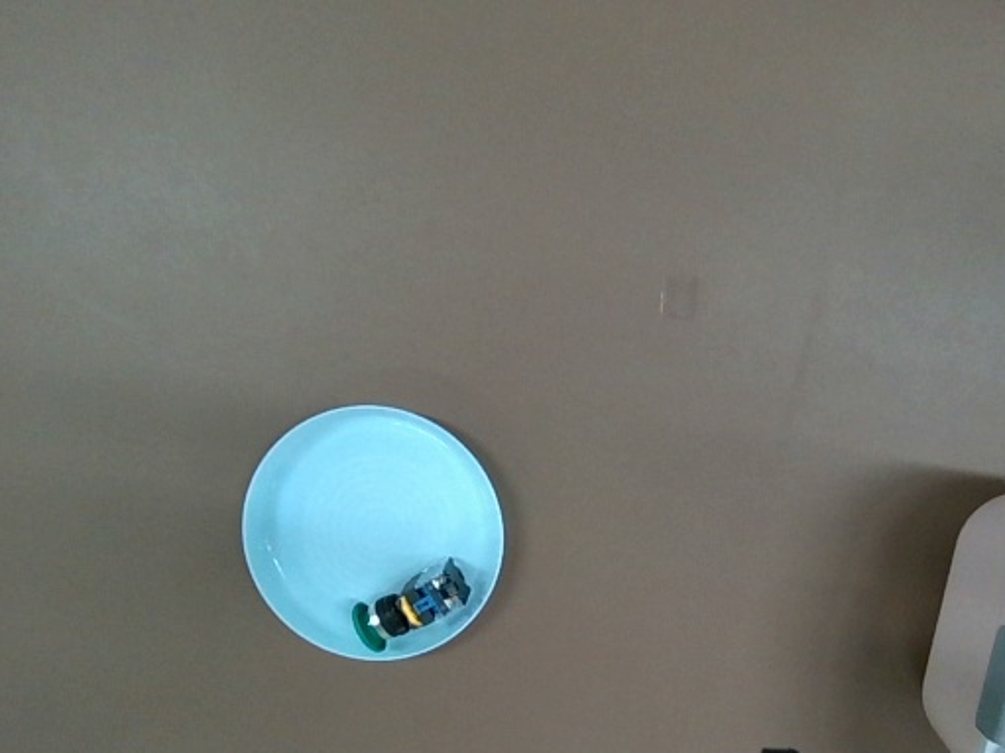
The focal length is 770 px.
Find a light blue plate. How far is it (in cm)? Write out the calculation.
Pixel: (366, 496)
Edges: (242, 532), (502, 532)
Size in the image = 502 - 242 = 260 px
Actual size ≈ 18.7 cm
Depth = focal length × actual size / size in the image = 770 × 18.7 / 260 = 55.4 cm
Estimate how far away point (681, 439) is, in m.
0.548
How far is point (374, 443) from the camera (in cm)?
54.6
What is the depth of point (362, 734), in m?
0.583
